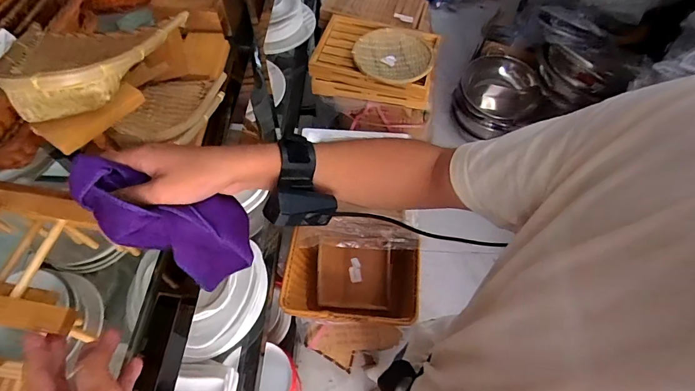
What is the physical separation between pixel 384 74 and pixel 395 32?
0.211 m

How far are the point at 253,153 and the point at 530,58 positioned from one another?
1692mm

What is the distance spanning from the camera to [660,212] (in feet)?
0.699

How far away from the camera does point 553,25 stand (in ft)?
4.399

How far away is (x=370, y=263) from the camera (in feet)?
3.511

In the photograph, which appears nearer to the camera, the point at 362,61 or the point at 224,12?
the point at 224,12

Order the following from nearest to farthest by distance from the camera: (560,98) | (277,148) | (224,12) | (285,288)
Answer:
(277,148)
(224,12)
(285,288)
(560,98)

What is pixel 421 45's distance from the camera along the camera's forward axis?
1206 millimetres

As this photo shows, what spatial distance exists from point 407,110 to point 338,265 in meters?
0.530

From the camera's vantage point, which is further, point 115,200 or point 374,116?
point 374,116

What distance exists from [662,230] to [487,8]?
99.00 inches

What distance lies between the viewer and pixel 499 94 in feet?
5.729

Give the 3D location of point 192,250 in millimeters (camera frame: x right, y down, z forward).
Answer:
(-151, 53, 375)

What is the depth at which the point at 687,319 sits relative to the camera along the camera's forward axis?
177mm

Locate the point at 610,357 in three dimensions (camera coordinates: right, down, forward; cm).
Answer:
(14.0, 8.6, 20.5)

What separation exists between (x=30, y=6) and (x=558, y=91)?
5.133 ft

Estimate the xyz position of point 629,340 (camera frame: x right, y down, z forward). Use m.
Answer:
(0.146, 0.075, 0.199)

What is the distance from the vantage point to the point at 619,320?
209mm

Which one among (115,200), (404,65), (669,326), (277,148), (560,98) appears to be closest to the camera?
(669,326)

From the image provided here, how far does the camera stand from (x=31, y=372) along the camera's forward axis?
0.276 metres

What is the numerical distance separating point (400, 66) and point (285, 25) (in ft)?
1.354

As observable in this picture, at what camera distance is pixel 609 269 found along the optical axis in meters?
0.226

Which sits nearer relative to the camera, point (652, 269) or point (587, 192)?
point (652, 269)
